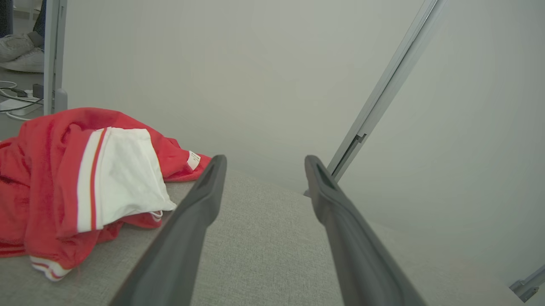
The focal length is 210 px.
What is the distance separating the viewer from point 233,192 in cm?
38.1

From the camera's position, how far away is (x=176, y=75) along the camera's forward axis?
0.66 meters

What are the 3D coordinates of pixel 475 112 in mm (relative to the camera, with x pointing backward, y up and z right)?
(-638, 110, 644)

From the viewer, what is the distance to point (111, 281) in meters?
0.19

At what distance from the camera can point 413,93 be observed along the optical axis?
63.3 cm

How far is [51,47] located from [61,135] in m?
0.79

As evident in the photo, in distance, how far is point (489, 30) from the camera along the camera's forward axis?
554mm

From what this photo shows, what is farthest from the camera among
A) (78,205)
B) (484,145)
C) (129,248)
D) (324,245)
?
(484,145)

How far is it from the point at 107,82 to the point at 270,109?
553 mm

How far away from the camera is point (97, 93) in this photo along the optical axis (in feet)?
2.29

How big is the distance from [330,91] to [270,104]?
7.48 inches

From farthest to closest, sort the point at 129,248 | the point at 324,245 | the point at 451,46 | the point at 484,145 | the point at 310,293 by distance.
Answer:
the point at 484,145, the point at 451,46, the point at 324,245, the point at 310,293, the point at 129,248

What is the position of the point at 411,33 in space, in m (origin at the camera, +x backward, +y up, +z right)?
(-0.577, 0.324, 0.396)

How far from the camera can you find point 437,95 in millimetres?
630

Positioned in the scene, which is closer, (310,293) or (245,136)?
(310,293)

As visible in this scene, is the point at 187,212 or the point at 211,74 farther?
the point at 211,74

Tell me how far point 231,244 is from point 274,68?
1.701ft

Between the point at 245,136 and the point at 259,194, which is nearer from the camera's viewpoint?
the point at 259,194

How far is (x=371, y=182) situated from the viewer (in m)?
0.75

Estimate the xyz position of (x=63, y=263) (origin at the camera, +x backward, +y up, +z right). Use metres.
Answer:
(-0.159, -0.094, -0.170)

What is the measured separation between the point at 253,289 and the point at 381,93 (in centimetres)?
63.9

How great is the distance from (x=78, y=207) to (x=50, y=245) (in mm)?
39

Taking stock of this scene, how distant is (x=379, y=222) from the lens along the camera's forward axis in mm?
813
